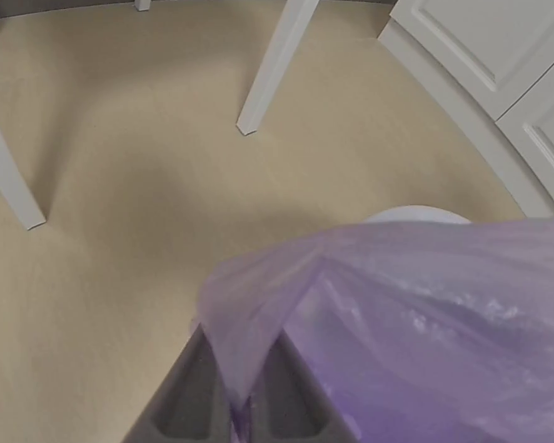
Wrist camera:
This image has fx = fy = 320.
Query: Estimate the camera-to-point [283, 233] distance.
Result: about 17.6 inches
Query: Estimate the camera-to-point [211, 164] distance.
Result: about 17.6 inches
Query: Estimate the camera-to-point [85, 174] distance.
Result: about 14.4 inches
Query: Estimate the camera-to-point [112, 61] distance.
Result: about 17.8 inches
